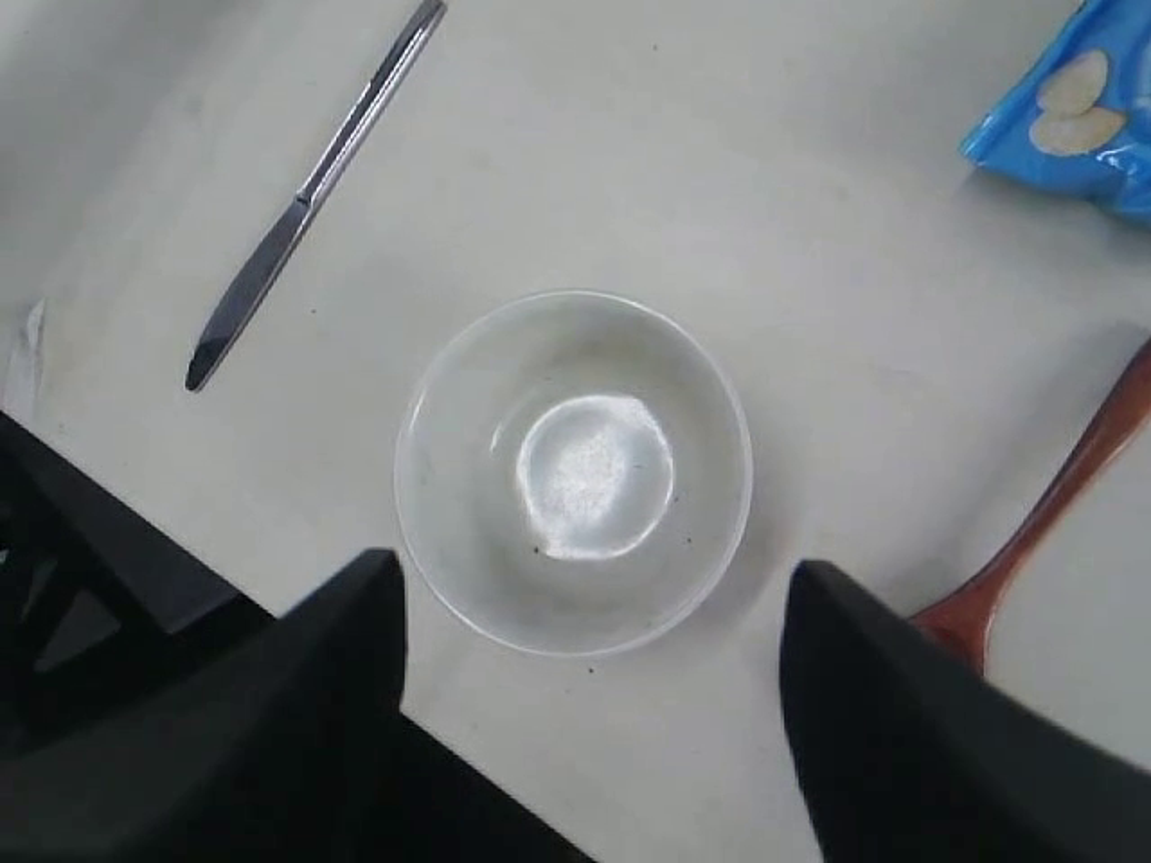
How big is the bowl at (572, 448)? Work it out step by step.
True span ≈ 12.5 cm
Opposite edges: (573, 292), (573, 655)
Apparent span = 655 − 292 = 363 px
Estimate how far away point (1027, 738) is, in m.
0.08
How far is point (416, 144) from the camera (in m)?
0.40
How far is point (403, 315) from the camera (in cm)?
38.8
